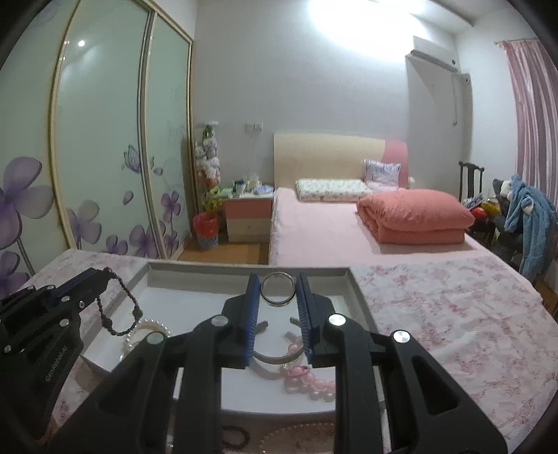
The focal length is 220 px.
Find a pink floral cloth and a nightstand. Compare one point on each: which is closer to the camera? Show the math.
Pink floral cloth: pixel (419, 297), depth ≈ 26.7 cm
Nightstand: pixel (248, 212), depth ≈ 195.8 cm
Compare the depths: 26.7 < 195.8
Closer: pink floral cloth
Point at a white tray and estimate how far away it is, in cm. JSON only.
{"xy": [181, 295], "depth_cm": 28.7}
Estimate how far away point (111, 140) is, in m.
0.909
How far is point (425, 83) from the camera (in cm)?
168.7
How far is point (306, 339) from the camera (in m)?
0.076
